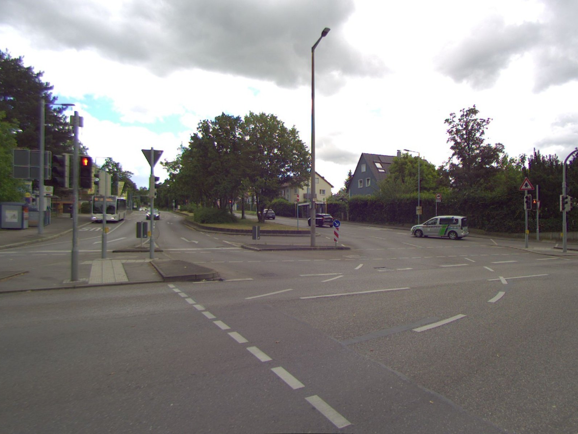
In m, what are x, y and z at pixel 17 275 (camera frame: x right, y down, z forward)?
(-7.00, 1.44, 9.62)

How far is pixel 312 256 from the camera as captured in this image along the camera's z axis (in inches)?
590

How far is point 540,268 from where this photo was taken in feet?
38.3

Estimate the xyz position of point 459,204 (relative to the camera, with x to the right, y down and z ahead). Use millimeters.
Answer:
(17322, -1177, 35132)

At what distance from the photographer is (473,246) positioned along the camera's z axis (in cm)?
2037

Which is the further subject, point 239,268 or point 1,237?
point 1,237

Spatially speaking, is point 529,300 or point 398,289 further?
point 398,289

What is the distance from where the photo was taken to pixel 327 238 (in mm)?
25060

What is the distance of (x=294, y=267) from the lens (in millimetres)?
11823

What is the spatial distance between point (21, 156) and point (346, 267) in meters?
23.3

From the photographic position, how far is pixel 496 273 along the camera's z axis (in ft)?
34.6

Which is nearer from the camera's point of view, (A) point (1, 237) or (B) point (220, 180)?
(A) point (1, 237)

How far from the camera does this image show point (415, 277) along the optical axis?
9697mm

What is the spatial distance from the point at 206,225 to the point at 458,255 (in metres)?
23.4

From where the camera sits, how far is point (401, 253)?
1689 cm

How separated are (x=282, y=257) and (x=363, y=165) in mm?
48215

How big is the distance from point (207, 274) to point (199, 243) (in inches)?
383

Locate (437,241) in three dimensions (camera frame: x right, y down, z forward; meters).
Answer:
(10.08, 1.56, 23.61)

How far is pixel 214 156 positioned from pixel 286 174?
25.5 feet

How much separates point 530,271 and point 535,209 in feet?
68.5

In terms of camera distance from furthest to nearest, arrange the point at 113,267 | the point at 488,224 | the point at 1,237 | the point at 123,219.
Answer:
the point at 123,219
the point at 488,224
the point at 1,237
the point at 113,267

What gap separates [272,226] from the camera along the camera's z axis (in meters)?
30.3

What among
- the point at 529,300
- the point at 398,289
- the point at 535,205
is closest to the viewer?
the point at 529,300
